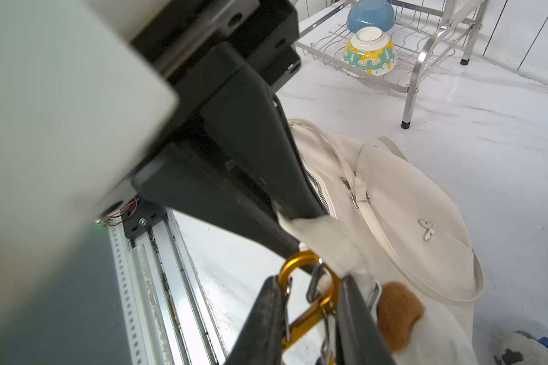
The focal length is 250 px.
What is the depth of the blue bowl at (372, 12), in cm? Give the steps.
Real size: about 10.2 cm
Edge pixels: (348, 15), (393, 13)
Apparent size = sqrt((393 - 348)^2 + (15 - 13)^2) = 45 px
Distance = focal length * real size / apparent size = 250 * 10.2 / 45 = 56.7 cm
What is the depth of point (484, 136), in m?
0.438
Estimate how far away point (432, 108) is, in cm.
49.3
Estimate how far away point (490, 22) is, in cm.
54.5
